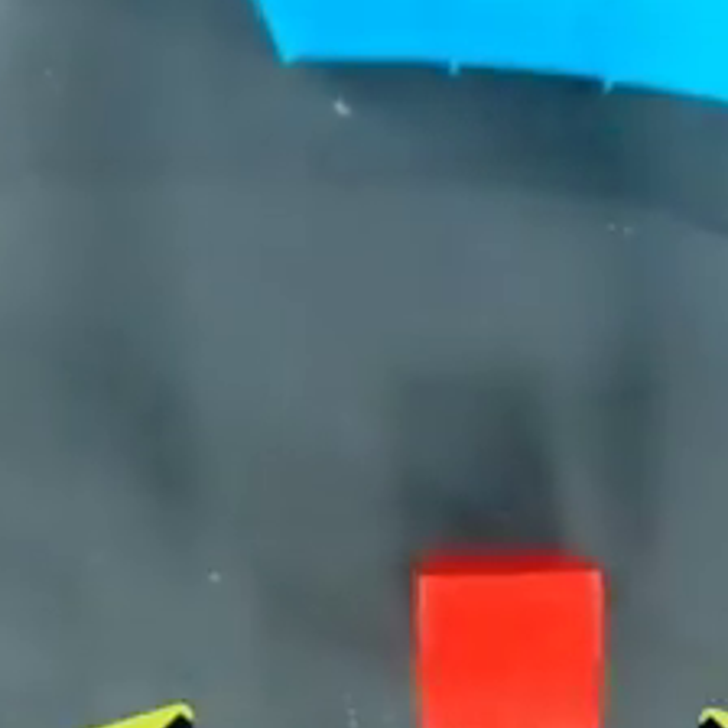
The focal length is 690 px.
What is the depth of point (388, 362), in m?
0.132
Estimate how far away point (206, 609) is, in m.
0.131
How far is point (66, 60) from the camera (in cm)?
12.9
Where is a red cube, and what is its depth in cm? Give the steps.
Location: (505, 622)
Endpoints: (417, 653), (602, 653)
Span in the image = 602 - 417 = 185 px
Physical span ≈ 2.9 cm
Depth = focal length · physical span / span in the image = 690 · 2.9 / 185 = 10.8 cm
